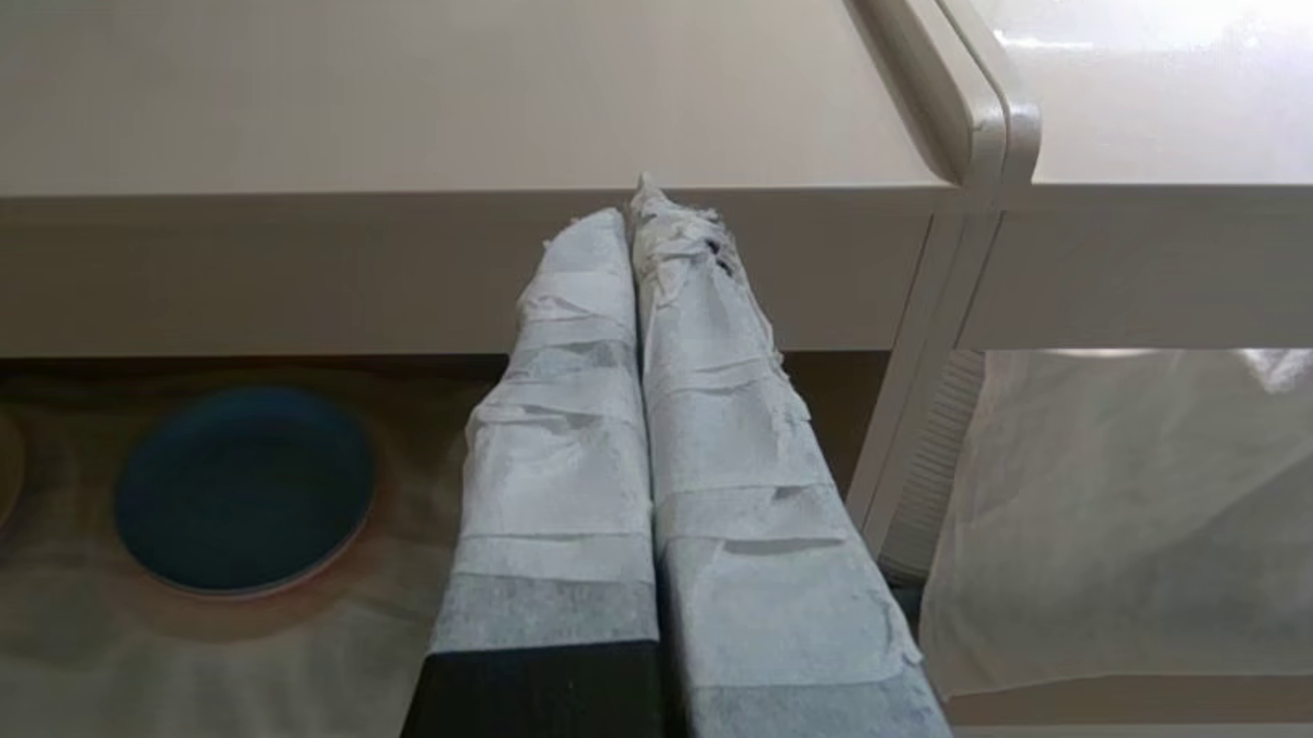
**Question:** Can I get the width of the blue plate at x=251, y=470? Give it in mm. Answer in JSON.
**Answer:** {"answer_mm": 182}

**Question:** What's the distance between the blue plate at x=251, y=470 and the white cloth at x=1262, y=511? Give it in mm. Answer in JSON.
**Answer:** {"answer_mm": 709}

